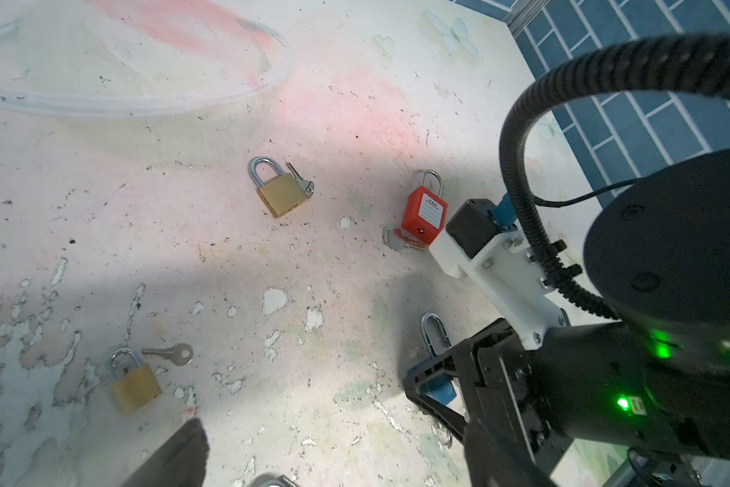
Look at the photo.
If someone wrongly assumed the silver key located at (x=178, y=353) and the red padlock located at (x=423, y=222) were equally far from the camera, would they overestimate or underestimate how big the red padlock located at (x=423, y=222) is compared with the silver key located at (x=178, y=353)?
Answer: Underestimate
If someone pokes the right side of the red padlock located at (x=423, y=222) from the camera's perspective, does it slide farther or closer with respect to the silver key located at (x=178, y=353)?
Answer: Closer
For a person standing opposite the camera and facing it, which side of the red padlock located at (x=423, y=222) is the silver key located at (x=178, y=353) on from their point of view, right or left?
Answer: Right
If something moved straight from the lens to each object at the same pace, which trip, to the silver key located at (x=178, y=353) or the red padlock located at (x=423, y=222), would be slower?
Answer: The red padlock
